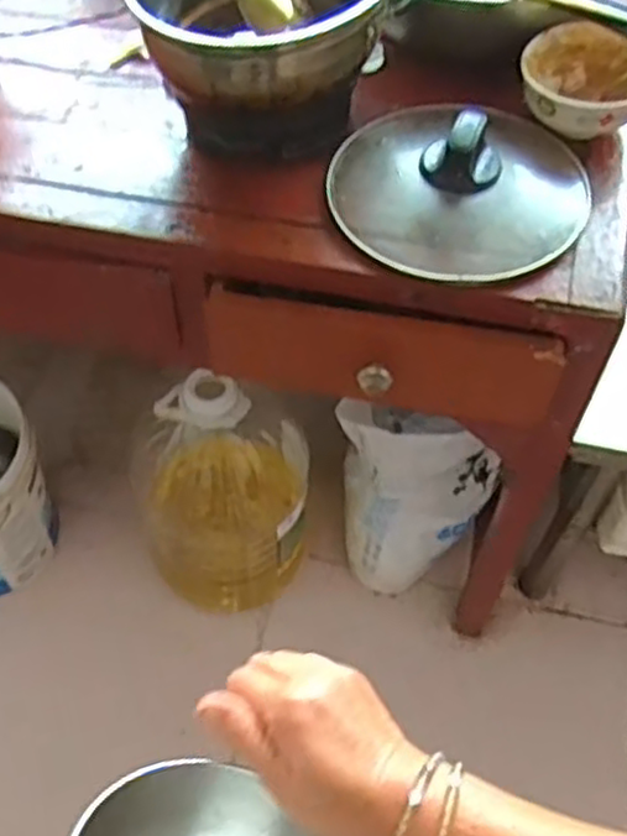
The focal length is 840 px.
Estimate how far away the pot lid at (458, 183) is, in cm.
78.8
